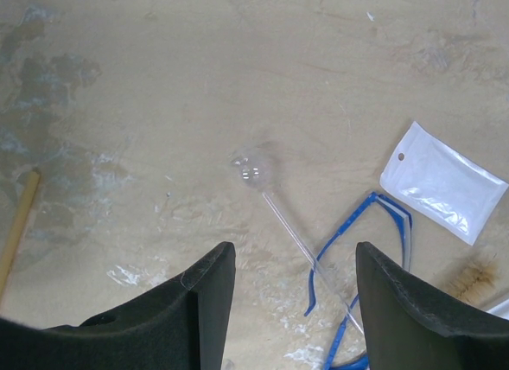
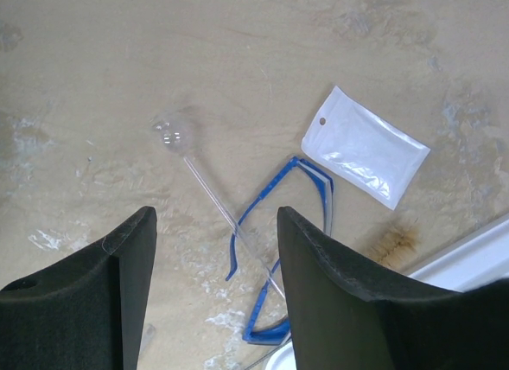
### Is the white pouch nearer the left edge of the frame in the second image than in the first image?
yes

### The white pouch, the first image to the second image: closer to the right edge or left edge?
left edge

